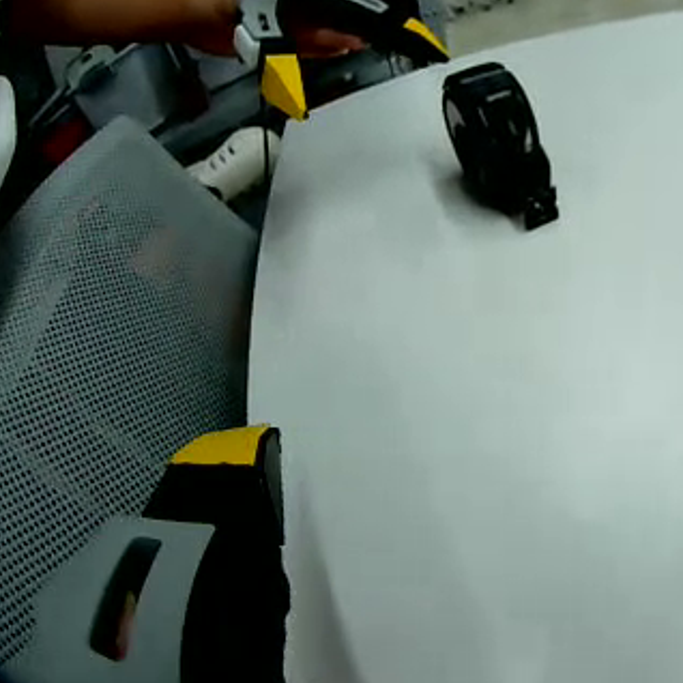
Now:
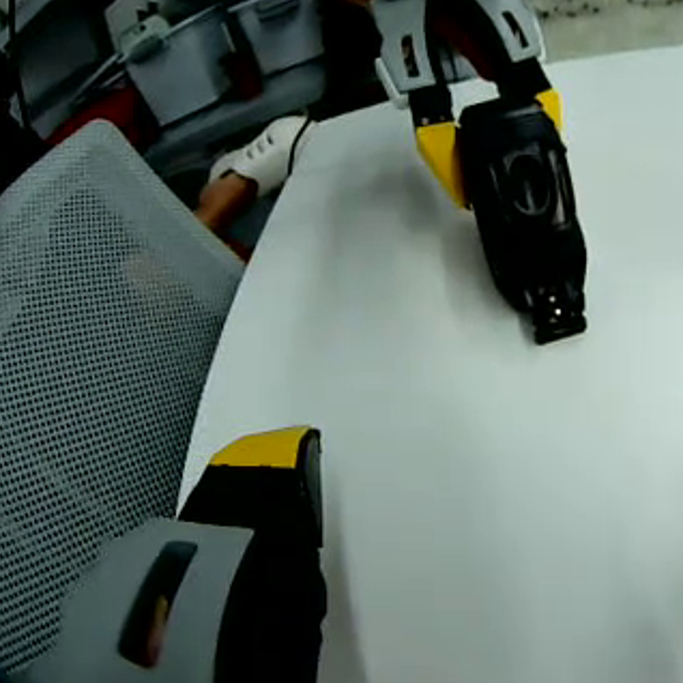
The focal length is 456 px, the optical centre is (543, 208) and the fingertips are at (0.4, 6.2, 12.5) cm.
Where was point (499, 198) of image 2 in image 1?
[487, 128]
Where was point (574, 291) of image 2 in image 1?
[546, 192]
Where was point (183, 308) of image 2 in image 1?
[215, 279]
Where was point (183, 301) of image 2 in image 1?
[214, 274]
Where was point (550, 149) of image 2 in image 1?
[518, 93]
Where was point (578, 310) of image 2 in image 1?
[551, 203]
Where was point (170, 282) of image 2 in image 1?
[200, 258]
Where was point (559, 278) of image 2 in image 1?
[535, 185]
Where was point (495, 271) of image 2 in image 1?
[482, 195]
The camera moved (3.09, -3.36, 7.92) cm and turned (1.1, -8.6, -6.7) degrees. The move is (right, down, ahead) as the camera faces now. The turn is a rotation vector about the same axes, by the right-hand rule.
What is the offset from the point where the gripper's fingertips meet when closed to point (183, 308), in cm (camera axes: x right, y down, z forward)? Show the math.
Same point in image 1: (215, 279)
Lens distortion: too large to triangulate
Depth by eye ≈ 21.9 cm
Right of the camera ≈ -22.9 cm
Down from the camera ≈ 6.3 cm
Offset = (right, down, depth) − fingertips = (-22.9, 6.3, 21.9) − (0.4, 6.2, 12.5) = (-23.3, 0.1, 9.4) cm
Between the fingers? no
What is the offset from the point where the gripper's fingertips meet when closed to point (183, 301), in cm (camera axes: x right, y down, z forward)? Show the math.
Same point in image 1: (214, 274)
Lens distortion: too large to triangulate
Depth by eye ≈ 22.1 cm
Right of the camera ≈ -23.0 cm
Down from the camera ≈ 6.0 cm
Offset = (right, down, depth) − fingertips = (-23.0, 6.0, 22.1) − (0.4, 6.2, 12.5) = (-23.4, -0.2, 9.6) cm
Between the fingers? no
